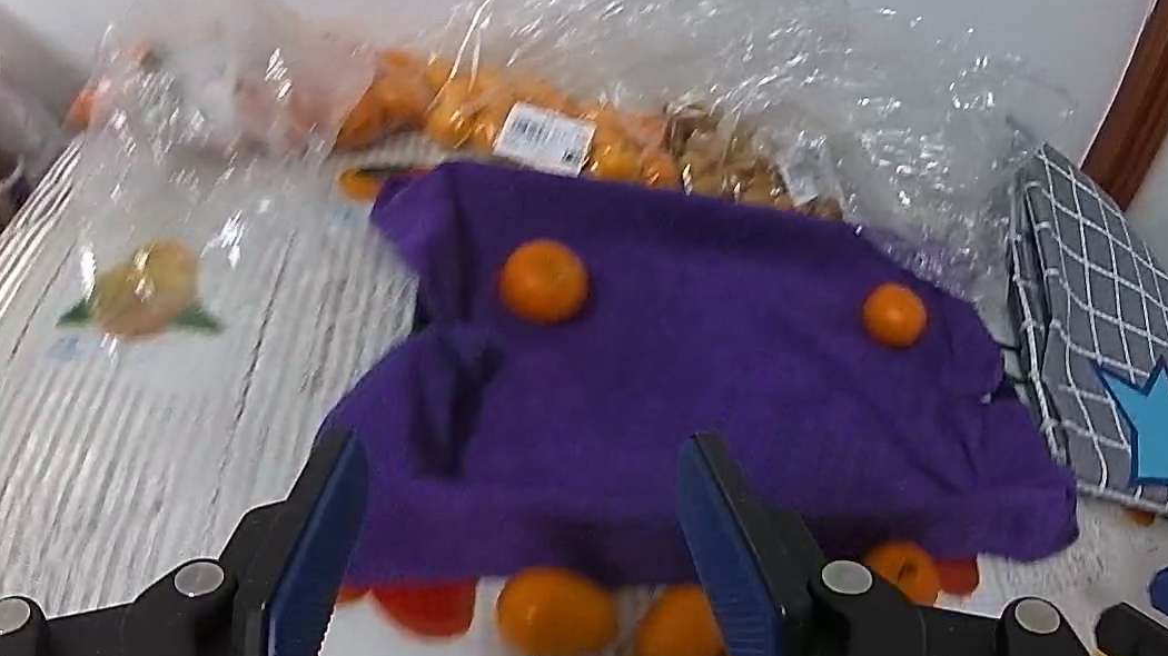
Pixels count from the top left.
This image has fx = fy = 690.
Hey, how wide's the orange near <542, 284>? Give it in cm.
4.3 cm

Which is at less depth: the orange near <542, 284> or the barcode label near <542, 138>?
the orange

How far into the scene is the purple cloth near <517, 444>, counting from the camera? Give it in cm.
27.9 cm

